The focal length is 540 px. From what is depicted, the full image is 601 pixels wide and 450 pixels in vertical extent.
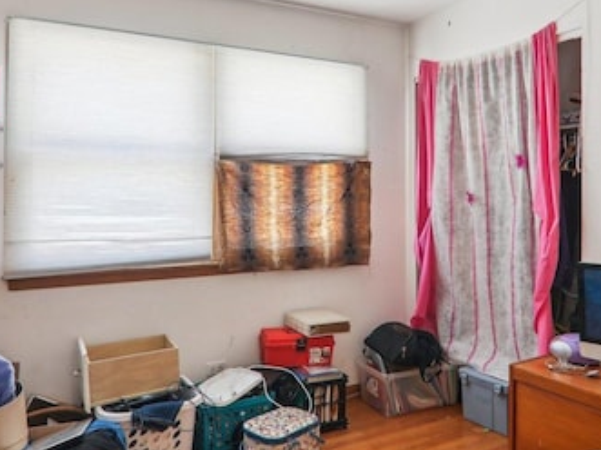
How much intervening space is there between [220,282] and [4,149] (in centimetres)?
128

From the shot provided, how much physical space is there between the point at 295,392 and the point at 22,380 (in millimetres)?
1340

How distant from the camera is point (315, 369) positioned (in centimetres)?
308

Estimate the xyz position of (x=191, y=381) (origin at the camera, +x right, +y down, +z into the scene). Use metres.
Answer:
(-0.59, 0.85, 2.99)

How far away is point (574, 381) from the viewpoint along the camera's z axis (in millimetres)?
2067

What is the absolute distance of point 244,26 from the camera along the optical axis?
3.09 meters

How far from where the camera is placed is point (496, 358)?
9.82ft

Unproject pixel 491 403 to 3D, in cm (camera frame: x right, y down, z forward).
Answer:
(103, 96, 294)

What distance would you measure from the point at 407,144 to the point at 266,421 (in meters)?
2.01

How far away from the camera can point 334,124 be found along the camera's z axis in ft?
11.1

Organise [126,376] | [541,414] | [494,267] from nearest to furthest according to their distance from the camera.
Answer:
[541,414] < [126,376] < [494,267]

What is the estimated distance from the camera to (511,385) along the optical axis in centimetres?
231

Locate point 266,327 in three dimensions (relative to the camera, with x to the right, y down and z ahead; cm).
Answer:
(-20, 60, 323)

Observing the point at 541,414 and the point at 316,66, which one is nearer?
the point at 541,414

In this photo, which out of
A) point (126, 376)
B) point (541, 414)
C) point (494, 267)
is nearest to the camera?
point (541, 414)

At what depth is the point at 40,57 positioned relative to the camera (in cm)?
261

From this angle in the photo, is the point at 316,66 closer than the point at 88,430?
No

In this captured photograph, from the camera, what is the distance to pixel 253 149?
3135 millimetres

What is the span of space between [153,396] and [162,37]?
6.04ft

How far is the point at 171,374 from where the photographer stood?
265 centimetres

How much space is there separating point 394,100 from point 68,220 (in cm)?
217

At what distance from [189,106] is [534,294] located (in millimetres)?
2067
